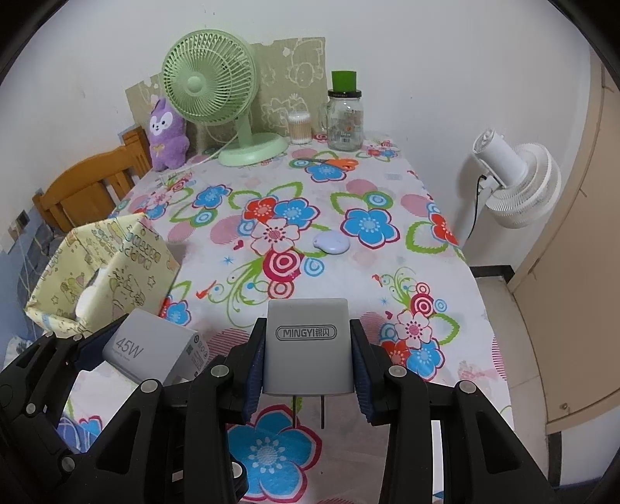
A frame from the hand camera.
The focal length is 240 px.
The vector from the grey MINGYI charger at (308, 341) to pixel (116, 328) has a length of 122 millimeters.
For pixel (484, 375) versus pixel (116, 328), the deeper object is pixel (484, 375).
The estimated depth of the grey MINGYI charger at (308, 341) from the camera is 100 millimeters.
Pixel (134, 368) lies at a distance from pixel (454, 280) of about 311 millimeters.
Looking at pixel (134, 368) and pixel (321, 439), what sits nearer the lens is pixel (134, 368).
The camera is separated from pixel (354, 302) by 242 millimeters.
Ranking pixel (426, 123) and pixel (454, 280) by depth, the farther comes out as pixel (426, 123).
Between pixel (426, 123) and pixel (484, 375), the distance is 648 millimeters.
